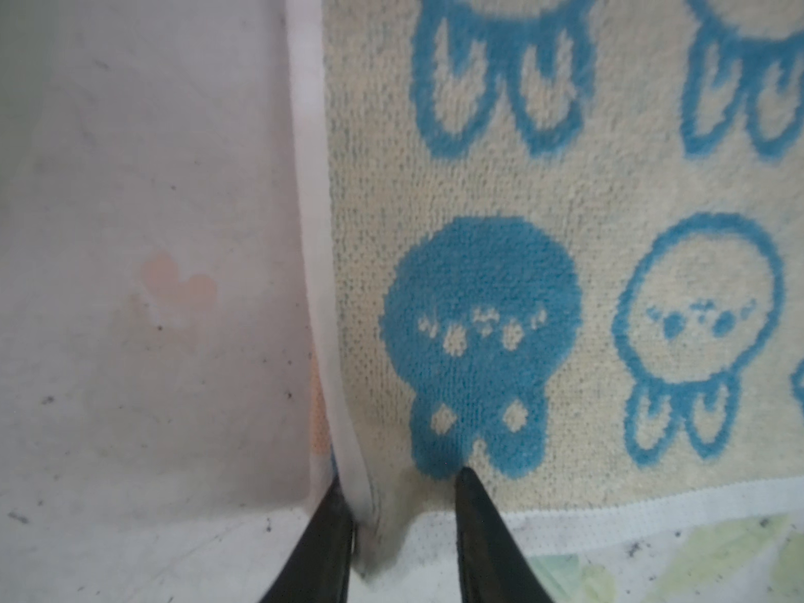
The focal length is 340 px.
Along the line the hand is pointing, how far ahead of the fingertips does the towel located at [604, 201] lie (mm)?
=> 23
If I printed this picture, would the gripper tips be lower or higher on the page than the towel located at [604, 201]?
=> lower
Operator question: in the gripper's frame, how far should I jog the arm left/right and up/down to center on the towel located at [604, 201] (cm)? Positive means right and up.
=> (4.9, 6.9)
